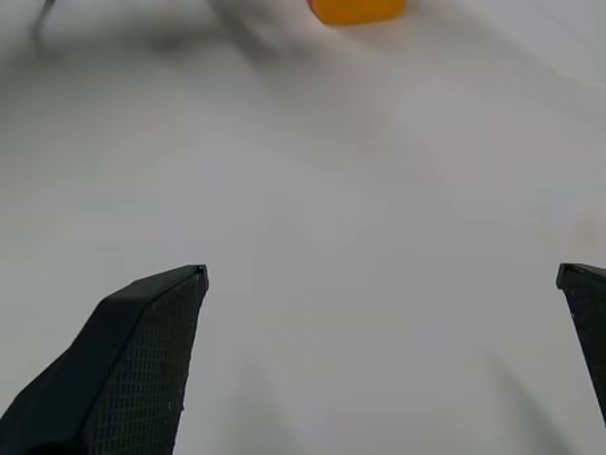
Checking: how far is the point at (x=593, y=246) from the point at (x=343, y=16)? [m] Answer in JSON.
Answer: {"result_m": 0.193}
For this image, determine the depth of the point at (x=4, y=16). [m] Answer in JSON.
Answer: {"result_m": 0.310}
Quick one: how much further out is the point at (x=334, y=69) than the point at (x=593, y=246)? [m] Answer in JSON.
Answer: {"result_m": 0.083}
